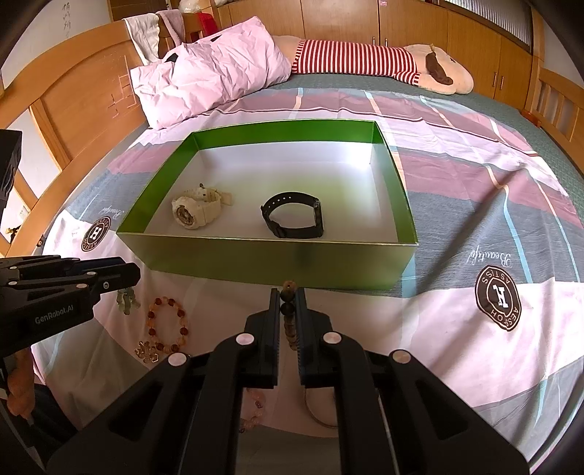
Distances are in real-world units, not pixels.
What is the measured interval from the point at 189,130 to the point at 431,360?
0.640 meters

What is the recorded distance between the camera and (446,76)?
538 mm

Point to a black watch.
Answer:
[296, 215]

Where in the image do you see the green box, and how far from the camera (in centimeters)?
(270,262), 17.5 centimeters

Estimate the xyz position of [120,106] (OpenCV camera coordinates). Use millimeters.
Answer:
(-534, -420, 469)

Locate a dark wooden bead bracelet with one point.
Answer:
(288, 311)

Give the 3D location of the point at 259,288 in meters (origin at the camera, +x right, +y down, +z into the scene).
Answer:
(-0.027, 0.047, 0.209)

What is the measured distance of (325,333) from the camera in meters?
0.075

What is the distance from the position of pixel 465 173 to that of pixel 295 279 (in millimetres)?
336

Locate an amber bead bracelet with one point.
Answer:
[168,325]

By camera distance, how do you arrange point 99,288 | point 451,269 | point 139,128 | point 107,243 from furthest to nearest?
1. point 139,128
2. point 107,243
3. point 451,269
4. point 99,288

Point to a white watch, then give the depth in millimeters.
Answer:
(197,209), 244 millimeters

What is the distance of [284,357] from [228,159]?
0.955 ft

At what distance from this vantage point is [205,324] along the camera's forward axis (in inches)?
7.48

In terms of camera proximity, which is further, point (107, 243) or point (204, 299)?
point (107, 243)

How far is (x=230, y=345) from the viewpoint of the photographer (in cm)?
6.9

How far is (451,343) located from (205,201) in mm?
310

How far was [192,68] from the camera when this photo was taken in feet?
1.576

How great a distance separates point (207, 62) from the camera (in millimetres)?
491

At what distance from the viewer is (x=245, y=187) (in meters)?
0.303

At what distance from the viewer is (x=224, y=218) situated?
0.272 meters

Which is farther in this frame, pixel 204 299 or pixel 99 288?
pixel 204 299
